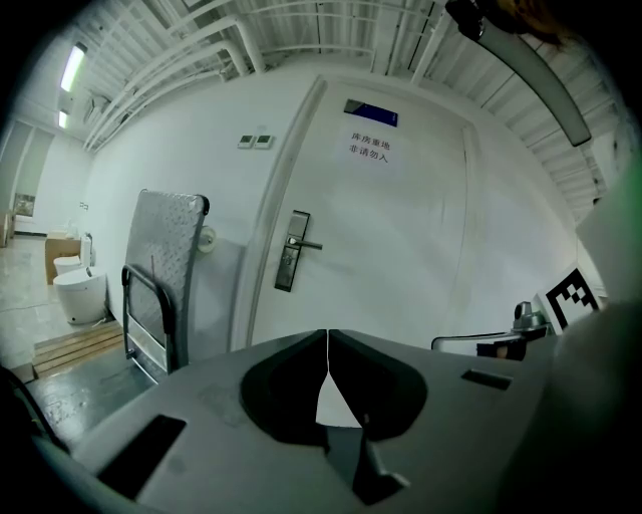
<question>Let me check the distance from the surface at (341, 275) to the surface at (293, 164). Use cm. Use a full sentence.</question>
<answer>Between the surface at (341, 275) and the surface at (293, 164), the distance is 52.3 cm.</answer>
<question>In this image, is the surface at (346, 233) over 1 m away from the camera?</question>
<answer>Nope</answer>
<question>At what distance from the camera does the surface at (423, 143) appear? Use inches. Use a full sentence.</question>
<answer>The surface at (423, 143) has a depth from the camera of 23.0 in.</answer>
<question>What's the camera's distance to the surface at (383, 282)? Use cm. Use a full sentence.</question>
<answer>The camera is separated from the surface at (383, 282) by 58.8 cm.</answer>
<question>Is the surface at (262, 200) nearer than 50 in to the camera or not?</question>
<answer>Yep</answer>
